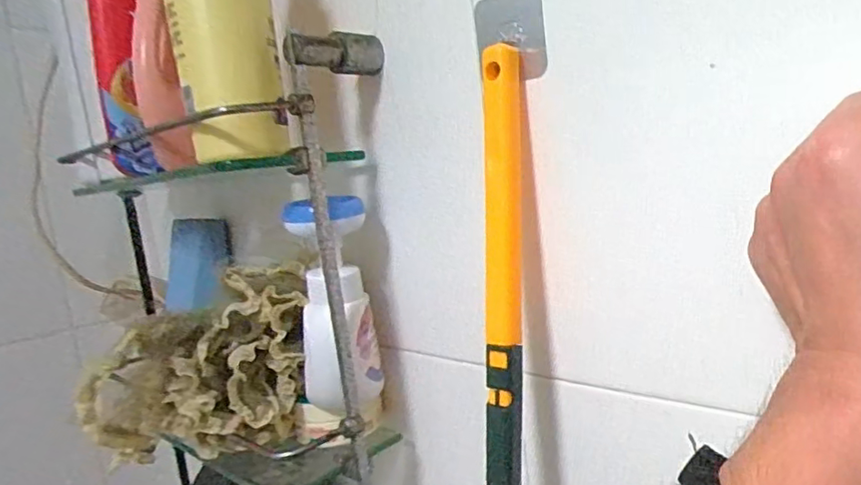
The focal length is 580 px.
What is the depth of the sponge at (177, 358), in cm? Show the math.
Endpoints: (81, 383), (302, 383)
Actual size ≈ 19.0 cm
Apparent size = 302 - 81 = 221 px
Depth = focal length × actual size / apparent size = 580 × 19.0 / 221 = 49.9 cm
